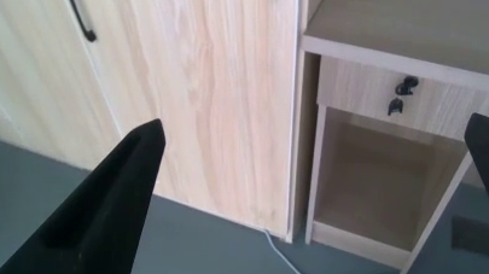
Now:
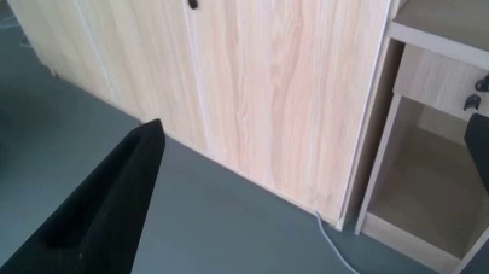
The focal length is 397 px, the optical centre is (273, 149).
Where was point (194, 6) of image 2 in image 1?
[92, 38]
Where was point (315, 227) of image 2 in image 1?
[265, 244]
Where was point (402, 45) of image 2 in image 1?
[318, 57]
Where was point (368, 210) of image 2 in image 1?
[315, 219]
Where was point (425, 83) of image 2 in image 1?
[347, 93]
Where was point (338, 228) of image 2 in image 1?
[288, 241]
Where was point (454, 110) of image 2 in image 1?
[380, 115]
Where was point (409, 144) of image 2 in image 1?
[345, 143]
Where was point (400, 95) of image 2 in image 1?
[325, 107]
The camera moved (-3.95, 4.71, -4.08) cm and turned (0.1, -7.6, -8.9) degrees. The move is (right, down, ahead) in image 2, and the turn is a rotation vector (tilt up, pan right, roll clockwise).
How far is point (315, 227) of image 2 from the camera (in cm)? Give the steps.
Match in image 1: (265, 244)
Lens distortion: small
With the camera's turn undone = (265, 244) rotated by (-0.1, 7.6, 8.9) degrees = (303, 247)
Disparity in y = 247 − 227 = 20 px
Pixels from centre = 247 − 149 = 98 px
Depth = (focal length × move down − pixels from centre × move ahead) ÷ disparity = (397 × 4.71 − 98 × (-4.08)) ÷ 20 = (1869.87 − (-399.84)) ÷ 20 = 2269.71 ÷ 20 = 113.5 cm
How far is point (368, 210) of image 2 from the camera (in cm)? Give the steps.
Match in image 1: (315, 219)
Lens distortion: small
With the camera's turn undone = (315, 219) rotated by (-0.1, 7.6, 8.9) degrees = (357, 231)
Disparity in y = 231 − 210 = 21 px
Pixels from centre = 231 − 149 = 82 px
Depth = (focal length × move down − pixels from centre × move ahead) ÷ disparity = (397 × 4.71 − 82 × (-4.08)) ÷ 21 = (1869.87 − (-334.56)) ÷ 21 = 2204.43 ÷ 21 = 105.0 cm
